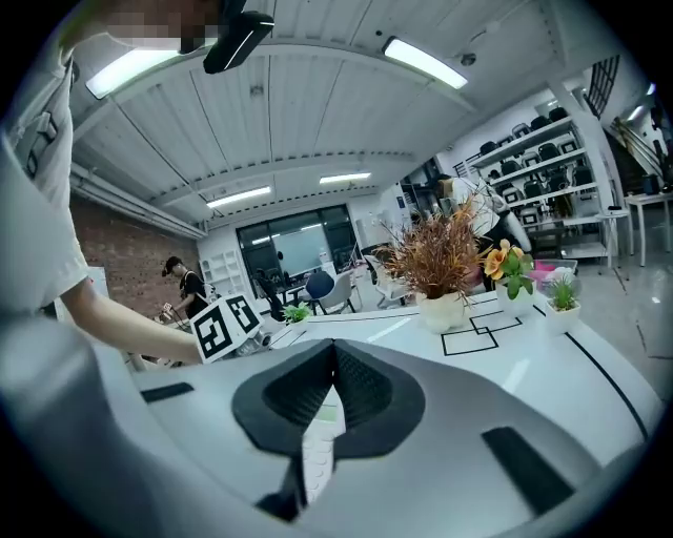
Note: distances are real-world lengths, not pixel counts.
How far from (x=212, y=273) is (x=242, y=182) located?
238.5cm

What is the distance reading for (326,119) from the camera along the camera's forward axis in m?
1.785

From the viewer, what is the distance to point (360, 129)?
216.2 cm

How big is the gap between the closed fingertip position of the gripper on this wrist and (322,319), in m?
0.507

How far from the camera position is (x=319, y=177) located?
3.472m

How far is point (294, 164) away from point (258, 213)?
2068 mm

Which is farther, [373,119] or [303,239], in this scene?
[303,239]

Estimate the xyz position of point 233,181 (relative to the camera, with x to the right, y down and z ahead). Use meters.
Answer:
(-1.680, -1.346, 2.211)

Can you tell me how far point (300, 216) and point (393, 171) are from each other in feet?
9.753

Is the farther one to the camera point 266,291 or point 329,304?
point 266,291

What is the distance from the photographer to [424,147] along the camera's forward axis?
2964 millimetres

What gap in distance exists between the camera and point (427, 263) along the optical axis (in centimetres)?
27.6

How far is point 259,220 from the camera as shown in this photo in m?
4.046

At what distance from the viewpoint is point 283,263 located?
14.208 ft

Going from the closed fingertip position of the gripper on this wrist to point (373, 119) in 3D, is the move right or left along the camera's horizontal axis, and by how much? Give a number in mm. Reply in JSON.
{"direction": "right", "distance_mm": 602}

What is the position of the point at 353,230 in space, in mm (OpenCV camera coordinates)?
(563, -979, 4819)

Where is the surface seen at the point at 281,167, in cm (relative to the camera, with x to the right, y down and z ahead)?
(-93.3, -163.6, 243.3)

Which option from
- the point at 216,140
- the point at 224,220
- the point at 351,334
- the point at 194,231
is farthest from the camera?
the point at 224,220

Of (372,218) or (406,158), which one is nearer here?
(406,158)

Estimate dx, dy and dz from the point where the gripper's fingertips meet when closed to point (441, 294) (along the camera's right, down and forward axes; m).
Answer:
(0.221, 0.013, 0.178)

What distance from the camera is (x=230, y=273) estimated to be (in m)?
3.625

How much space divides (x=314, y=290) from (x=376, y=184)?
4138 millimetres

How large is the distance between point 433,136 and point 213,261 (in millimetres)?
5860

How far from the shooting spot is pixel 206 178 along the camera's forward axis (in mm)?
2032

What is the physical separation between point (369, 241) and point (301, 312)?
13.834ft

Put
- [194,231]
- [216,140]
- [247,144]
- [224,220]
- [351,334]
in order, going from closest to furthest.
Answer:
1. [351,334]
2. [216,140]
3. [247,144]
4. [194,231]
5. [224,220]

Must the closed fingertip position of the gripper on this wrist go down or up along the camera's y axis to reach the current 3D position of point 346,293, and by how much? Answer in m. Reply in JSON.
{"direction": "down", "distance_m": 0.278}
